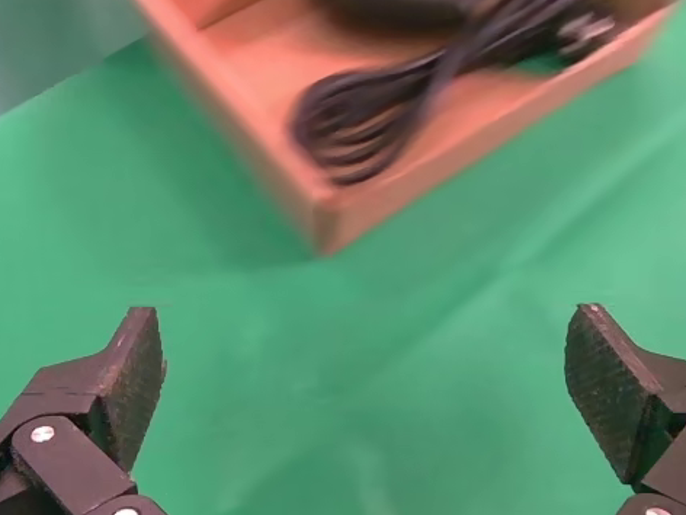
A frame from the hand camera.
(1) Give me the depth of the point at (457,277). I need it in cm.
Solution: about 33.6 cm
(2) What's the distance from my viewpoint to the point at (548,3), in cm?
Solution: about 38.5 cm
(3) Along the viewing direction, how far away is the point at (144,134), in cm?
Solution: about 36.7 cm
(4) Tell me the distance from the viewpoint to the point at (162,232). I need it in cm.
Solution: about 34.0 cm
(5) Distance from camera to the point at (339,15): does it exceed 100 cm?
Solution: no
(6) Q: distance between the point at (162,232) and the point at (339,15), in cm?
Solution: about 18.3 cm
